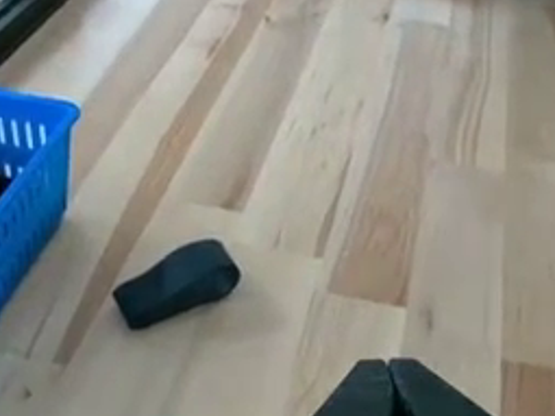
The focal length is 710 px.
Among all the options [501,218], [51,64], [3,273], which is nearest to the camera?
[3,273]

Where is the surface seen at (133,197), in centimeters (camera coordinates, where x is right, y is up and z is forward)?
(-7.4, 0.5, 37.5)

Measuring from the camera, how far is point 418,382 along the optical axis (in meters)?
0.092

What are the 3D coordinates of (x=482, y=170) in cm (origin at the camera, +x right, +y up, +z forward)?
(11.7, 2.1, 39.9)

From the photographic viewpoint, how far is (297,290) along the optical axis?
0.327 m

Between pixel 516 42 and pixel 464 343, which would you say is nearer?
pixel 464 343

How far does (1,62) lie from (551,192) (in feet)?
1.137

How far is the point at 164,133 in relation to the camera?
418 millimetres

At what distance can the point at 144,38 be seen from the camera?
50.1 cm

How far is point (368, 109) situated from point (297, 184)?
0.286 ft

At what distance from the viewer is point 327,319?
1.031 feet

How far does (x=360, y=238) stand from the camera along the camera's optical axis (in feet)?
1.166

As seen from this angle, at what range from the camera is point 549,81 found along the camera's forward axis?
0.477m

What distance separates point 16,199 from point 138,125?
138 millimetres

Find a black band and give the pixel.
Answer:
(175, 282)

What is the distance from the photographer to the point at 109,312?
31.4 cm

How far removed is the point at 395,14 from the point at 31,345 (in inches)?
14.55

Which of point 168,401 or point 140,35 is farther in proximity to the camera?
point 140,35
